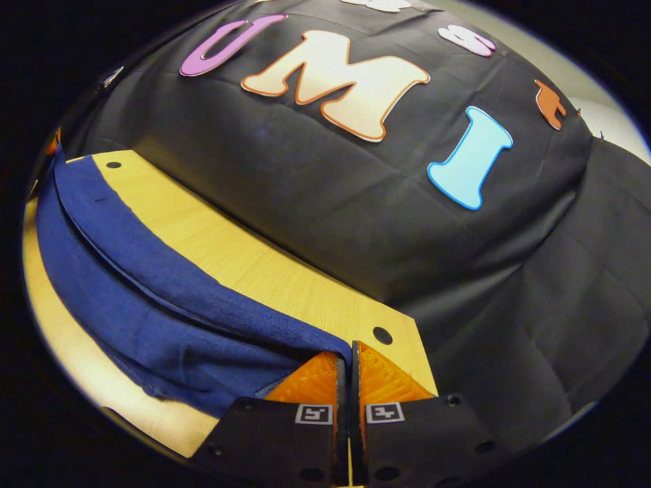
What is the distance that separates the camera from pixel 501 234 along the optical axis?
42.9 cm

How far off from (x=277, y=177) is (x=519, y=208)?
1.968 feet

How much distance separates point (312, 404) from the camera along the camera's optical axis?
65 millimetres

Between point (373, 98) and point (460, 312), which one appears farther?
point (460, 312)

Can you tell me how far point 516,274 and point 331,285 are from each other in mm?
593

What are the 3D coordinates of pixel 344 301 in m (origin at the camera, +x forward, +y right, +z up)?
(0.456, 0.039, -0.142)

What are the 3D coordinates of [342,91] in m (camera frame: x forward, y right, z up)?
(0.314, 0.022, 0.333)

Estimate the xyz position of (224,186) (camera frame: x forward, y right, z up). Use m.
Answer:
(0.411, -0.219, 0.138)

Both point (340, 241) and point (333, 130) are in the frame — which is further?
point (340, 241)

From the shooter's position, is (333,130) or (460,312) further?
(460,312)

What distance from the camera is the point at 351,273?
0.493m

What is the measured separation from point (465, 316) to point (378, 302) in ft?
1.108

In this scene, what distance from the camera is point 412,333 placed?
0.479m

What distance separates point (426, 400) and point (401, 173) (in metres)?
0.404

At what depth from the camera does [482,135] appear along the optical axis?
326 millimetres

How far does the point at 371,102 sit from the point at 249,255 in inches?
16.16

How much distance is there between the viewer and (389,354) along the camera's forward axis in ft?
1.183

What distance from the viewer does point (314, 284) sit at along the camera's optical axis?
1.484 ft

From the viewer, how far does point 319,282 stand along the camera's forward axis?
46.8cm

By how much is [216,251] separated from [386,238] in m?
0.335

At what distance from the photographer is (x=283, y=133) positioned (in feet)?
1.159
